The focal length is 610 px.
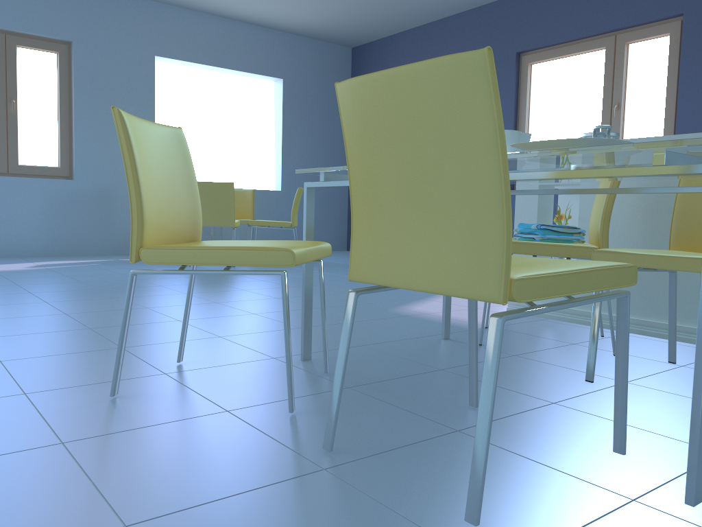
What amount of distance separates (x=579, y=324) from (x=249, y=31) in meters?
5.28

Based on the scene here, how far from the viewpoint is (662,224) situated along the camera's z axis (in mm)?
2410

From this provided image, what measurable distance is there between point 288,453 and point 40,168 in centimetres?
528

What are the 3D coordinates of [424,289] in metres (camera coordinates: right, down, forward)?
(0.12, 0.04, 1.00)

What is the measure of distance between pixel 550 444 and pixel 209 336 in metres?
1.36

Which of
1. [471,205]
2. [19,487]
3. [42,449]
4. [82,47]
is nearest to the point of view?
[471,205]

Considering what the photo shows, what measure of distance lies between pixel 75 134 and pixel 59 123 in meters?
0.16

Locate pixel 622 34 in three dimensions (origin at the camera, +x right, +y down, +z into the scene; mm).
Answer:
(2153, -1811, 4816)

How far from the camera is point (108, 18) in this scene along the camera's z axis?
18.8ft

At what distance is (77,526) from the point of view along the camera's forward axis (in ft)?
2.88

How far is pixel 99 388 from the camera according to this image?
1.56 metres

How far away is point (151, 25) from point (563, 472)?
606 cm

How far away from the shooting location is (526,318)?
283 cm

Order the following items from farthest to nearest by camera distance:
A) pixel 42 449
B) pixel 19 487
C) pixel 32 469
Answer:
pixel 42 449 > pixel 32 469 > pixel 19 487

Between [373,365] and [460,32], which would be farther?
[460,32]

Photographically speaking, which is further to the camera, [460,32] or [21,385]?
[460,32]

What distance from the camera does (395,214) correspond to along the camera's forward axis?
1.05 m

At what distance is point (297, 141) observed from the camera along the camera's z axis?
280 inches

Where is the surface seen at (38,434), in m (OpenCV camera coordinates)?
(-0.63, 0.35, 1.23)

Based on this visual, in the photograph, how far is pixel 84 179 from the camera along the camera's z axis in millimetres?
5722

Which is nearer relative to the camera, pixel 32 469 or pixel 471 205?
pixel 471 205

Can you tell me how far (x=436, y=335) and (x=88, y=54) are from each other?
15.9 ft

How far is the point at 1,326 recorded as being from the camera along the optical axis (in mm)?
2311
